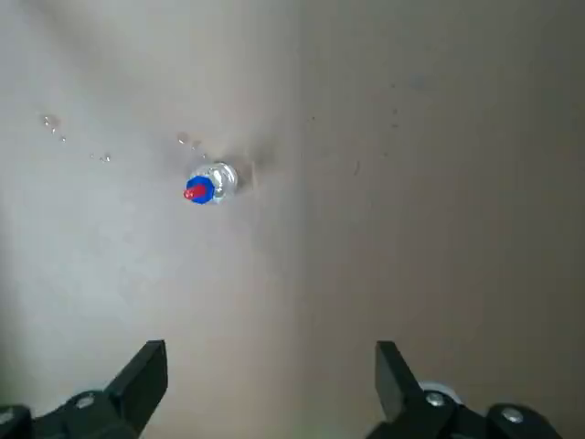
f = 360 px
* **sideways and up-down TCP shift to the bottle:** 9.7 centimeters to the left / 6.8 centimeters up
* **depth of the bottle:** 45.4 centimeters
